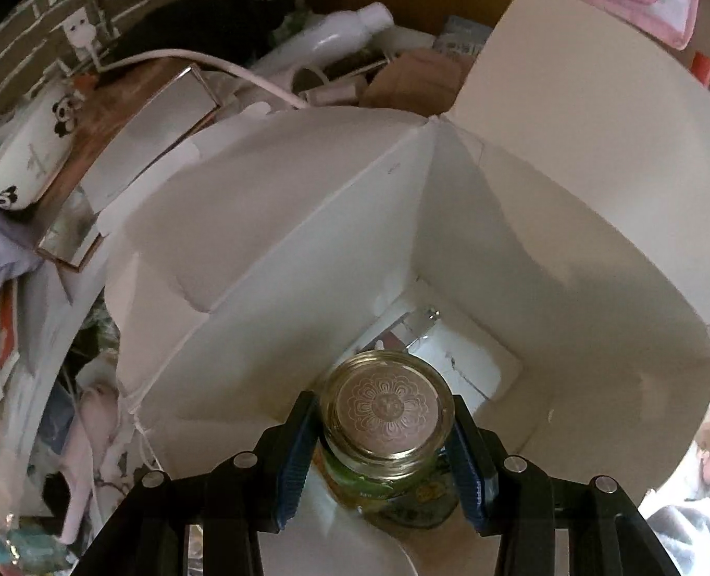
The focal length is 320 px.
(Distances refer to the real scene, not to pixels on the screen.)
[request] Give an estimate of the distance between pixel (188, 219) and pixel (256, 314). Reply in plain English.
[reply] Pixel (188, 219) and pixel (256, 314) are 4.6 centimeters apart.
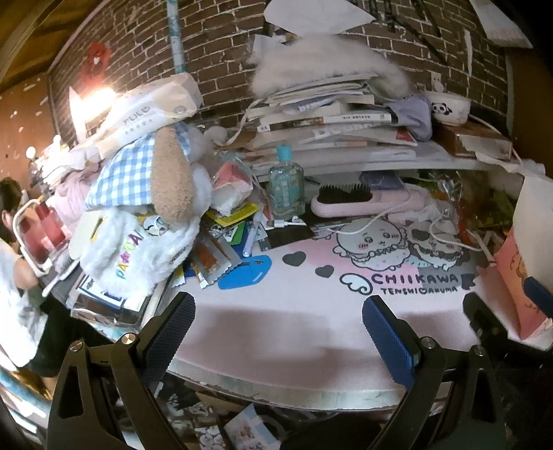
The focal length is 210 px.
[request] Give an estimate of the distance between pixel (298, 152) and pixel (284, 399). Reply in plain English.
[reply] Pixel (298, 152) and pixel (284, 399) are 34.5 centimeters apart.
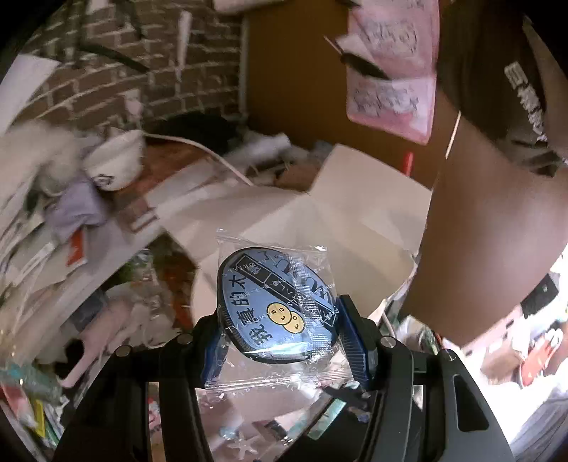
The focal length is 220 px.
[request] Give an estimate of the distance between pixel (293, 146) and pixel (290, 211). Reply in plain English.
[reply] Pixel (293, 146) and pixel (290, 211) are 37.1 centimeters apart.
